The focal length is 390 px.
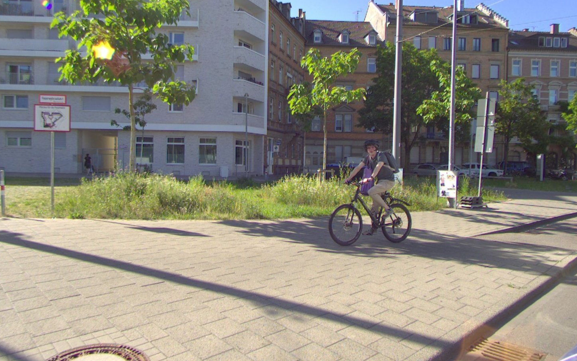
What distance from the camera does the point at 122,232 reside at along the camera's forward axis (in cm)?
676

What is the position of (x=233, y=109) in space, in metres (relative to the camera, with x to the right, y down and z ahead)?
(-4.90, -6.04, 34.46)

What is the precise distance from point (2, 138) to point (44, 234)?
32992mm

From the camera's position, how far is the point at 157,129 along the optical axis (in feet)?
109

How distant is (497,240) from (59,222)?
8700mm

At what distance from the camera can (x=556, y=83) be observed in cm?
5438

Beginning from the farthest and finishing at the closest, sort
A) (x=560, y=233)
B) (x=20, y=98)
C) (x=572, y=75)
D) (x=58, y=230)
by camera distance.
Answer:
(x=572, y=75) → (x=20, y=98) → (x=560, y=233) → (x=58, y=230)

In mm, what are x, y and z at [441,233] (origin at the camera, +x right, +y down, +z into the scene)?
(3212, 1060, 8774)

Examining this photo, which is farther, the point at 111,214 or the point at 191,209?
the point at 191,209

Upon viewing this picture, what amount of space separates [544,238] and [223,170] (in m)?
26.7

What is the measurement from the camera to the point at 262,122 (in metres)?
36.5

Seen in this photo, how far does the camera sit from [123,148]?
32841 mm

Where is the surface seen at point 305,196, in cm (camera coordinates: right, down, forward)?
(49, 49, 1245)

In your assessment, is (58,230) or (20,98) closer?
(58,230)

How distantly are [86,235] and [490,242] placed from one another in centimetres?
732

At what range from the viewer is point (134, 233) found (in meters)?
6.70

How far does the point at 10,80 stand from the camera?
30543 millimetres

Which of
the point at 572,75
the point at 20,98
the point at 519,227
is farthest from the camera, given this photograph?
the point at 572,75

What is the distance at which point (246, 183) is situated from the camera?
810 inches

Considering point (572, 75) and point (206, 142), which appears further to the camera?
point (572, 75)

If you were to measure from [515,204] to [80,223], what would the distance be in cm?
1501

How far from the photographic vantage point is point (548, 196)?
2035cm

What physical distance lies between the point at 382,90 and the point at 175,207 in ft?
88.9
